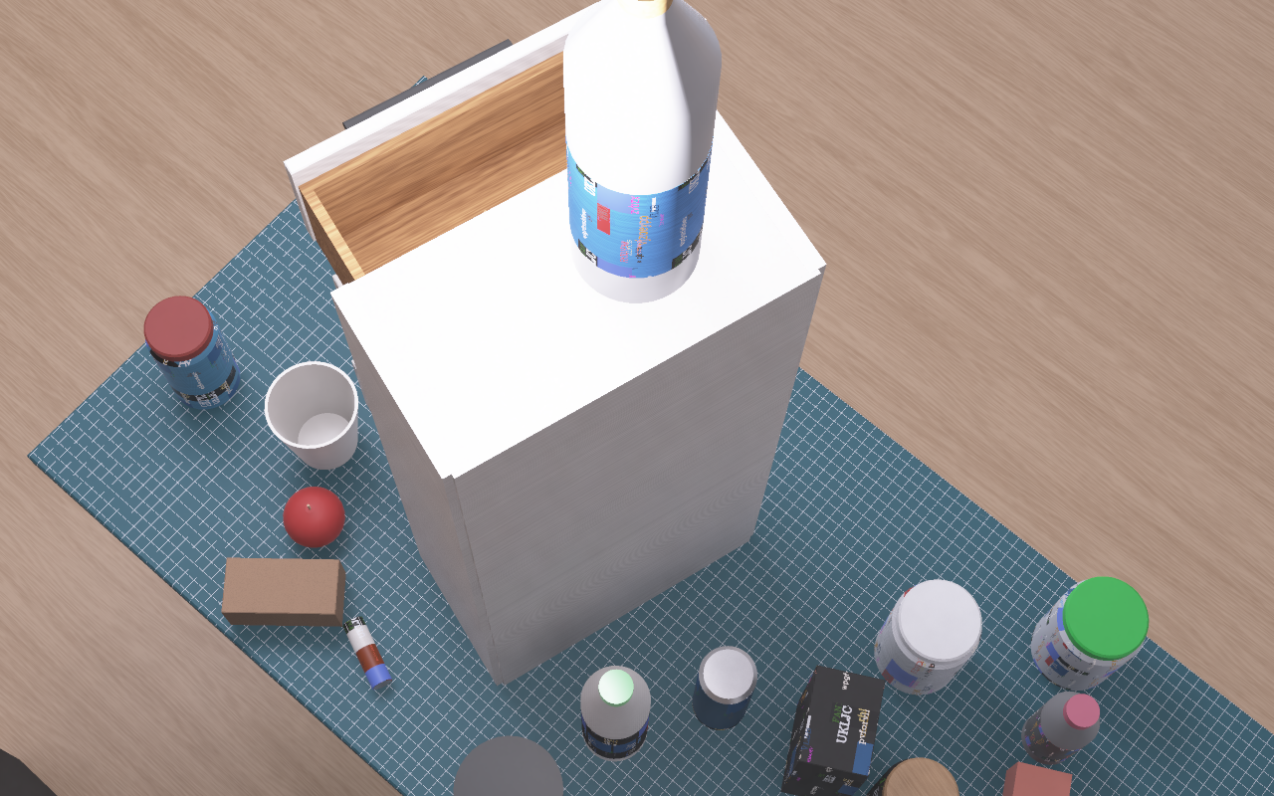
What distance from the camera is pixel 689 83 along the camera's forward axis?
0.966 metres

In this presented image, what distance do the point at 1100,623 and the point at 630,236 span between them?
744 millimetres

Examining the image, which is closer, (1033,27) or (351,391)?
(351,391)

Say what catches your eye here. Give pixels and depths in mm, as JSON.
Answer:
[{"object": "battery", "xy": [367, 653], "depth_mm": 1719}, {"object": "jar", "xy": [928, 637], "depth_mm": 1615}]

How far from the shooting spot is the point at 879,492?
5.935ft

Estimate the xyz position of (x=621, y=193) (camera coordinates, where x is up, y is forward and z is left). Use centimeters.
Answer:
(12.0, 104.7, 0.9)

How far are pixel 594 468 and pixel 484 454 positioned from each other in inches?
6.22

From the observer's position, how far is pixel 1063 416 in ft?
8.341

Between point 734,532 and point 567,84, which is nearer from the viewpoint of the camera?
point 567,84

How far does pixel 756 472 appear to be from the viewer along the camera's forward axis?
5.140ft

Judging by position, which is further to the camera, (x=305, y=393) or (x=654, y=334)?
(x=305, y=393)

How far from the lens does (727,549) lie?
1765mm

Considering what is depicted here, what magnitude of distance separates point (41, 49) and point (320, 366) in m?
1.262

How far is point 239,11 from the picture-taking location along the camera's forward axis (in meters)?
2.760

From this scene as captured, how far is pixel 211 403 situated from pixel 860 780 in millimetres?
751

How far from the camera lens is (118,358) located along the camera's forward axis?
254.8cm

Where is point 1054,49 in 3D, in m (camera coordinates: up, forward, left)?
(0.539, 2.762, -0.645)

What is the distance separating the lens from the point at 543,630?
162.8 centimetres
